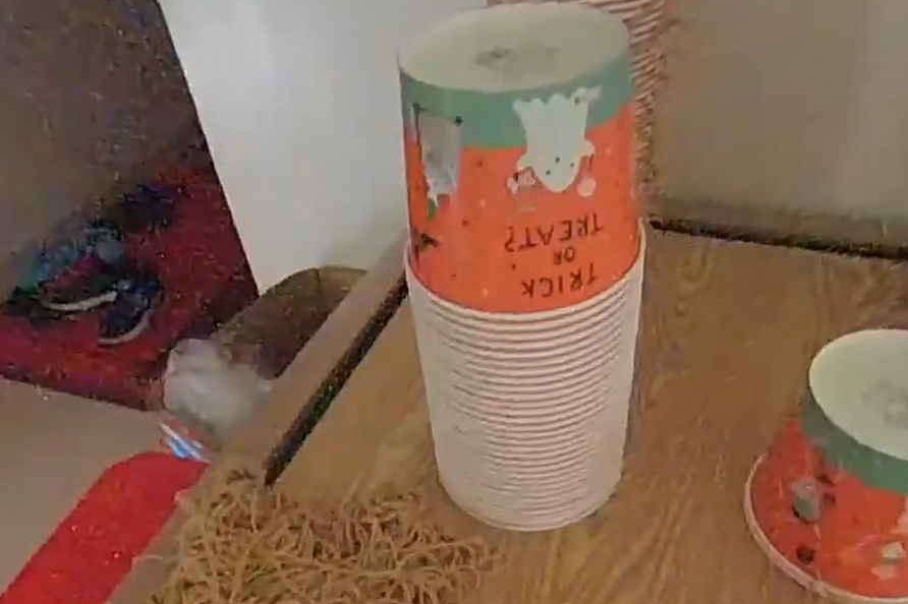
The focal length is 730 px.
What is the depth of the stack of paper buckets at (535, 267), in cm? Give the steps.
Opposite edges: (513, 4), (539, 530)
Actual size: about 36.3 cm
Size in pixels = sqrt((539 - 513)^2 + (530 - 4)^2) = 527 px
Depth = focal length * actual size / size in pixels = 730 * 36.3 / 527 = 50.3 cm
